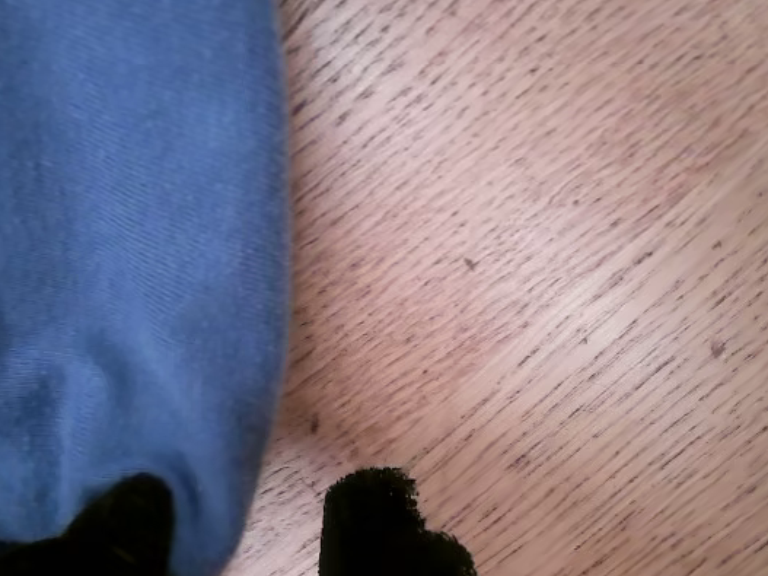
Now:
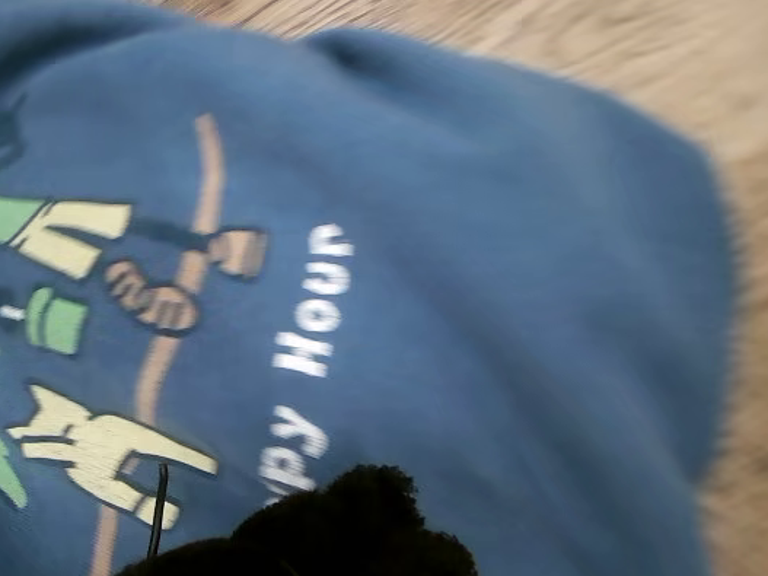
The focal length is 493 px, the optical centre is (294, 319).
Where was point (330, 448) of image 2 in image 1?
moved
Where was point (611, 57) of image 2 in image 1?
out of view
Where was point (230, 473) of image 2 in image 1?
moved
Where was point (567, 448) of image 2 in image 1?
out of view
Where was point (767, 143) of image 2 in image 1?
out of view
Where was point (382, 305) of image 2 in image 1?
out of view
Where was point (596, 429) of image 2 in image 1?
out of view
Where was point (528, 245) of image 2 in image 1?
out of view
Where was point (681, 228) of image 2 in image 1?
out of view
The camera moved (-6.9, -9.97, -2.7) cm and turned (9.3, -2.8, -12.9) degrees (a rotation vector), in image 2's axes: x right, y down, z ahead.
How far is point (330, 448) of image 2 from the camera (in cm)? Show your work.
Same point in image 1: it moved, so can't triangulate
Estimated depth ~ 10.8 cm
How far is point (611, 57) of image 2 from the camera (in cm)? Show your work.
Same point in image 1: out of view, so can't triangulate
Estimated depth ~ 14.4 cm
